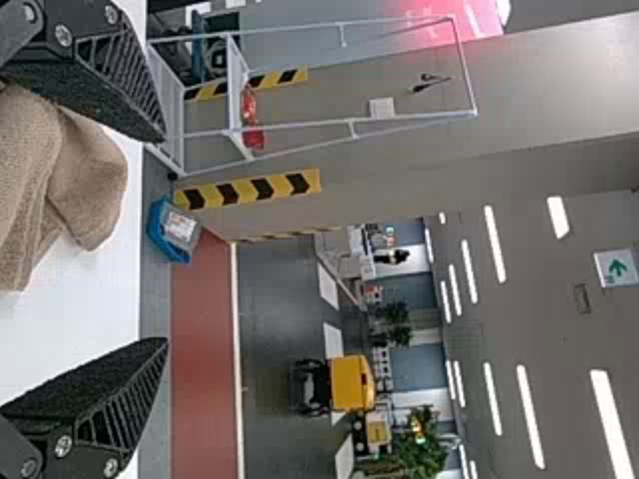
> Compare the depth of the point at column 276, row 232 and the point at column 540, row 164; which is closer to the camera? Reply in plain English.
Looks like the point at column 540, row 164.
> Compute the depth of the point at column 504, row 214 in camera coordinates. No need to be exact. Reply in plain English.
It's about 5.7 meters away.
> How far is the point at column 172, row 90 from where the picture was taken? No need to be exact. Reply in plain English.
Roughly 2.3 meters from the viewpoint.
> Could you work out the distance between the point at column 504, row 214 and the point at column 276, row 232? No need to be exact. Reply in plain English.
Around 3.9 meters.
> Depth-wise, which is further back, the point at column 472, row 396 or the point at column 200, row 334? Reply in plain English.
The point at column 472, row 396 is further away.
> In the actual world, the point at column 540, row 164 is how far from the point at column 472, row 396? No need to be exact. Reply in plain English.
9.0 meters
